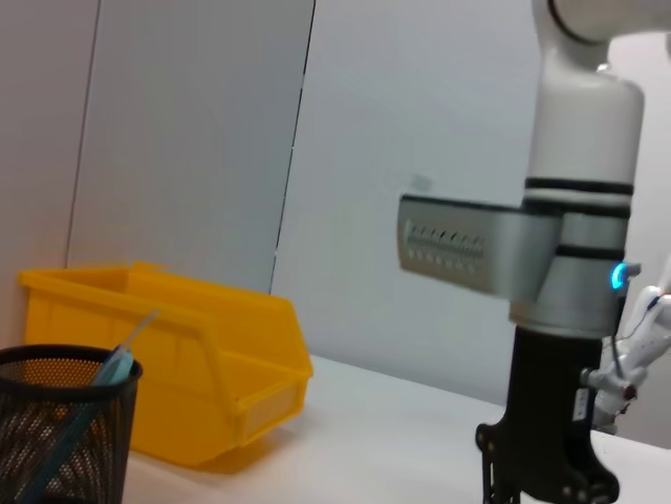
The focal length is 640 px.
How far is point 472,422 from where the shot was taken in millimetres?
699

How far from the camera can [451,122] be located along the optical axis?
2.715 ft

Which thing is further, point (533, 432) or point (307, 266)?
point (307, 266)

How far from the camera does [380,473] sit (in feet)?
1.73

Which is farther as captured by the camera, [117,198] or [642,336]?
[642,336]

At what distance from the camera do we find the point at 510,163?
805 millimetres

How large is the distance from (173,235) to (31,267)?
182 mm

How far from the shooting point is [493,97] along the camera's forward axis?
2.658ft

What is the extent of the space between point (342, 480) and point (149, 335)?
0.19m

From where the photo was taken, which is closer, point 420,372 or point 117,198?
point 117,198

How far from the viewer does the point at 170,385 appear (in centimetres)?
47.0

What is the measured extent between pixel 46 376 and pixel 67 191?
8.50 inches

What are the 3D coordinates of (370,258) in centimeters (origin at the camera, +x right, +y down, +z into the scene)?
(5.8, 0.5, 86.6)

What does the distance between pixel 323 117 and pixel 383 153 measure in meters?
0.10

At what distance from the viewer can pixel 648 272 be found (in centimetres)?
217.0

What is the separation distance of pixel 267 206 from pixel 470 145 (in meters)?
0.28

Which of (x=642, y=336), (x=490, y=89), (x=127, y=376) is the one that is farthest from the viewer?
(x=642, y=336)

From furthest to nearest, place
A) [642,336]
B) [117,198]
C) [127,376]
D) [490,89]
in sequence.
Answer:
[642,336], [490,89], [117,198], [127,376]

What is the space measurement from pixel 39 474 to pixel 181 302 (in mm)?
288

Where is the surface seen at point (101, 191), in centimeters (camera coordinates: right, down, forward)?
(-20.5, -5.7, 58.2)

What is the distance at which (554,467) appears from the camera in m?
0.37

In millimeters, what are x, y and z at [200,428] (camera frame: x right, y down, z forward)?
(-92, 126, 463)

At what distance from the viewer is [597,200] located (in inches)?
13.91
